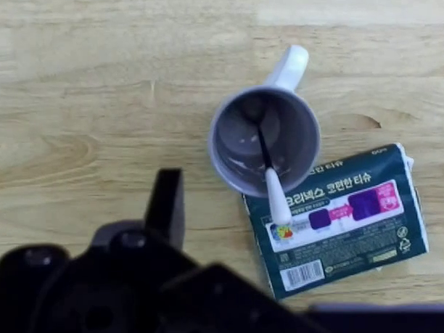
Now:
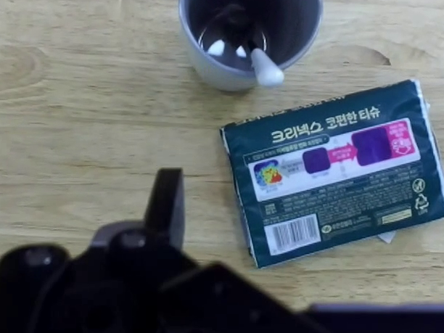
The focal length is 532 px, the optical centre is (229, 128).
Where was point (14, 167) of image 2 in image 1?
[80, 231]
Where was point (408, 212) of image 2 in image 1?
[394, 252]
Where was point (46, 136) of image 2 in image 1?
[103, 204]
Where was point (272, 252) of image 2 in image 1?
[286, 288]
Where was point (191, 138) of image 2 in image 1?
[218, 199]
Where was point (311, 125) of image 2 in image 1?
[315, 191]
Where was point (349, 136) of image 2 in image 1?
[346, 198]
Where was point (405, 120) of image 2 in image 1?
[392, 181]
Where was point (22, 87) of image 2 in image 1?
[79, 167]
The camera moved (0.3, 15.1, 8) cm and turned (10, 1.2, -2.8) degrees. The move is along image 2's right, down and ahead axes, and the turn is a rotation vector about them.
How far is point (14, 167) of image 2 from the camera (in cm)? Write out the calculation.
In image 1: (80, 231)
Lens distortion: small
Corrected for the turn = (80, 231) rotated by (-10, -1.2, 2.8) degrees = (53, 324)
Shift in y = 324 - 167 = 157 px
Pixels from centre = 324 - 128 = 196 px
Depth = (focal length * move down - pixels from centre * move ahead) / shift = (532 * 15.1 - 196 * 8) / 157 = (8033.2 - 1568) / 157 = 6465.2 / 157 = 41.2 cm
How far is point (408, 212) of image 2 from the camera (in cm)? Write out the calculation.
In image 1: (394, 252)
Lens distortion: small
Corrected for the turn = (394, 252) rotated by (-10, -1.2, 2.8) degrees = (382, 362)
Shift in y = 362 - 212 = 150 px
Pixels from centre = 362 - 128 = 234 px
Depth = (focal length * move down - pixels from centre * move ahead) / shift = (532 * 15.1 - 234 * 8) / 150 = (8033.2 - 1872) / 150 = 6161.2 / 150 = 41.1 cm
